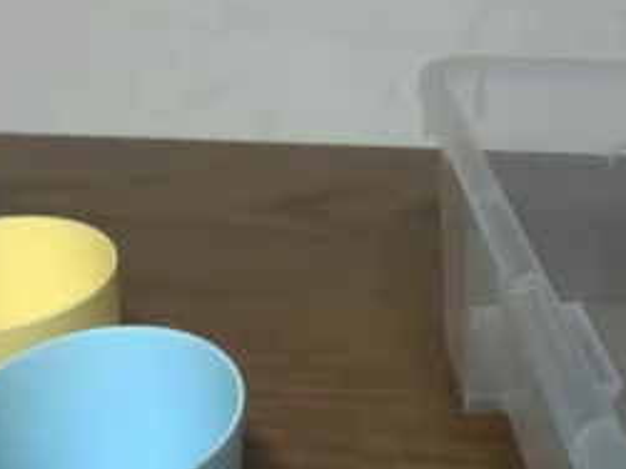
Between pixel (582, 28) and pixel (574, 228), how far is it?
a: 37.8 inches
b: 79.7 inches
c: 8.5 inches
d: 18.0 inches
c

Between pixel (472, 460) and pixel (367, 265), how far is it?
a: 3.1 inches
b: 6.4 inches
b

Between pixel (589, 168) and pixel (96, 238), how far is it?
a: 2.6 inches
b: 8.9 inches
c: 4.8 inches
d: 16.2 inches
b

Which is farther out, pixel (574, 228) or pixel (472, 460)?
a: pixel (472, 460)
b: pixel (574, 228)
b

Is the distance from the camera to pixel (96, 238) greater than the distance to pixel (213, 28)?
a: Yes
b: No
b

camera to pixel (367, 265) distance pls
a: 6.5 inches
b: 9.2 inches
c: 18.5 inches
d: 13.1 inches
c

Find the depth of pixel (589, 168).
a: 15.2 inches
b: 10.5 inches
a

